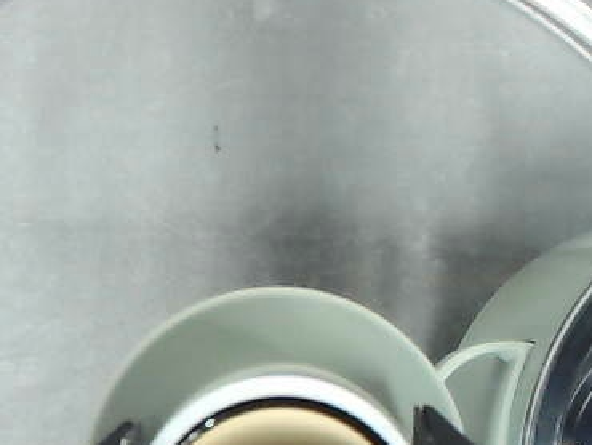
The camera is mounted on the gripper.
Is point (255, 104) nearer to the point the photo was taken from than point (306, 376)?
no
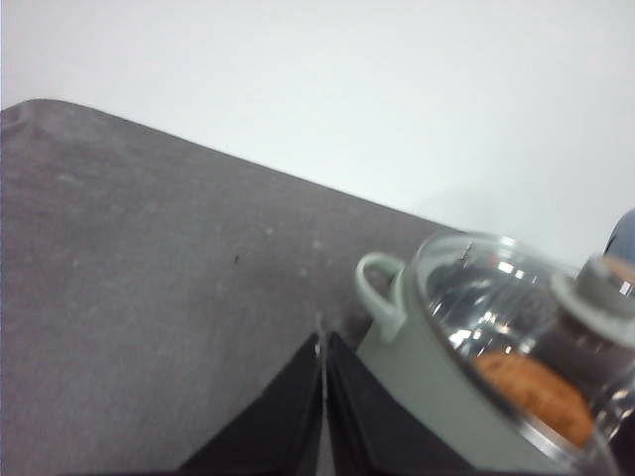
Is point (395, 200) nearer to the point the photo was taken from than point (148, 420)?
no
